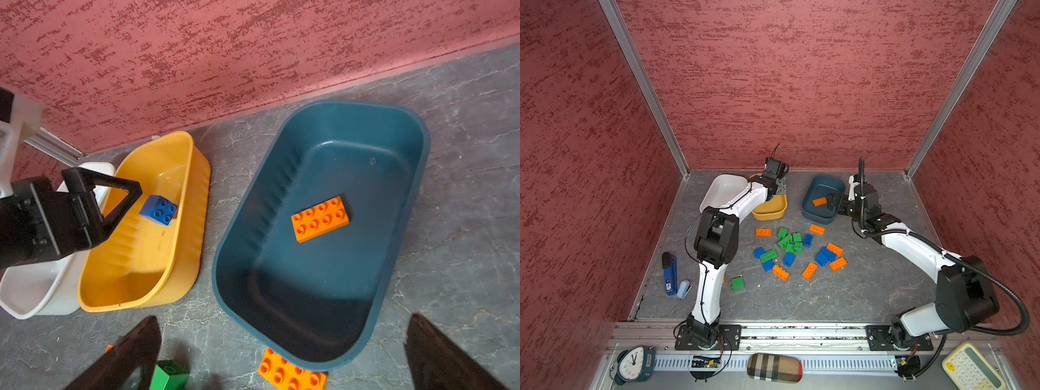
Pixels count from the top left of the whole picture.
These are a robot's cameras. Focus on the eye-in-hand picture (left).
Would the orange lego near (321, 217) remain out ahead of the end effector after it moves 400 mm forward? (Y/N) N
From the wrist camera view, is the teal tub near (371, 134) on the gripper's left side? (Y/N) N
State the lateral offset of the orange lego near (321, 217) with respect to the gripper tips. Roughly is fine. right 52 mm
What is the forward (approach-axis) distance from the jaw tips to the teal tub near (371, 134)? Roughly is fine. 232 mm
